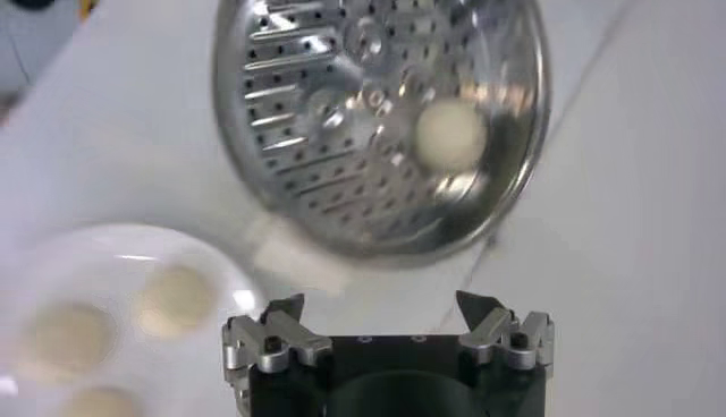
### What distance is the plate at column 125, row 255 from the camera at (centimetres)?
41.2 centimetres

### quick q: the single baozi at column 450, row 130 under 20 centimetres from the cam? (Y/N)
N

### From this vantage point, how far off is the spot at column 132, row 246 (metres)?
0.410 metres

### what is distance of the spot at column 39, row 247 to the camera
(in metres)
0.374 metres

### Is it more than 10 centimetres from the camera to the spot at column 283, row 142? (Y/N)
Y

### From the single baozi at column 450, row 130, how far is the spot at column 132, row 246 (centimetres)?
36.3 centimetres

